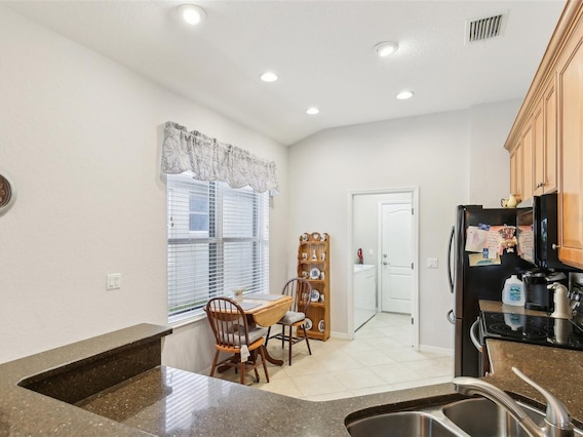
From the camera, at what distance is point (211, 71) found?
2754 millimetres

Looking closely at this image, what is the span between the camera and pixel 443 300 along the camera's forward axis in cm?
401

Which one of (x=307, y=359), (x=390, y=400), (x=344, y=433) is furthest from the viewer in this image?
(x=307, y=359)

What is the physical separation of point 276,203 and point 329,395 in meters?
2.50

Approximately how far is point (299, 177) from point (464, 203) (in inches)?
84.3

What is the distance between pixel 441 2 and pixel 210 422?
2441mm

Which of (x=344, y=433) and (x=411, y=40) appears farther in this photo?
(x=411, y=40)

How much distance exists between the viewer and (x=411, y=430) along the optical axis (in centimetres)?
106

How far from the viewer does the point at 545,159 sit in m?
2.03

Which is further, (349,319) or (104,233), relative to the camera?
(349,319)

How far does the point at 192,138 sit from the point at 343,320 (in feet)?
9.97

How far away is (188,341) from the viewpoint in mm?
3150

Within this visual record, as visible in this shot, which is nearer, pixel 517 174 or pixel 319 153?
pixel 517 174

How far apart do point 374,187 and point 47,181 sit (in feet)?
11.5

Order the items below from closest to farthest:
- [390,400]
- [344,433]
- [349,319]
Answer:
[344,433], [390,400], [349,319]

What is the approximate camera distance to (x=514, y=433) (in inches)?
45.5

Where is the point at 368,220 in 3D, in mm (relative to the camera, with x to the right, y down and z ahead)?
(1416, 29, 6221)

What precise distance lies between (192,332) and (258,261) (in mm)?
1386

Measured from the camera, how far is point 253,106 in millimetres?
3544

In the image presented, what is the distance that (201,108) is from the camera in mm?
3344

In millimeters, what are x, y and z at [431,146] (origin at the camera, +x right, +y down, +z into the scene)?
(1686, -872, 4110)

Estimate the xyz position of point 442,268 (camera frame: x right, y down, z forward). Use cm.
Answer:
(178, 59, 402)

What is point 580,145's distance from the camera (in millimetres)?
1410
